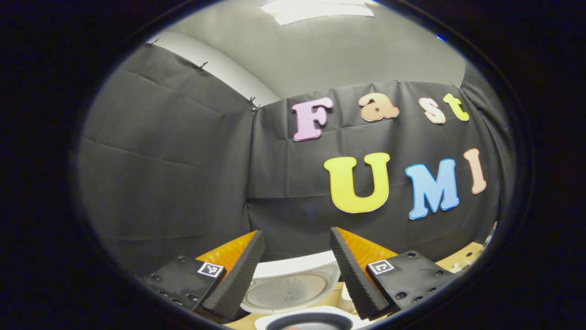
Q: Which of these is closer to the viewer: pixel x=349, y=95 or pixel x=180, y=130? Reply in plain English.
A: Between pixel x=349, y=95 and pixel x=180, y=130, the one more in the foreground is pixel x=180, y=130.
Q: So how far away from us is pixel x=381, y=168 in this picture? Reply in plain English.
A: Looking through the camera, pixel x=381, y=168 is about 645 mm away.
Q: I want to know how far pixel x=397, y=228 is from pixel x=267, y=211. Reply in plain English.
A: The distance from pixel x=397, y=228 to pixel x=267, y=211 is 748 mm.
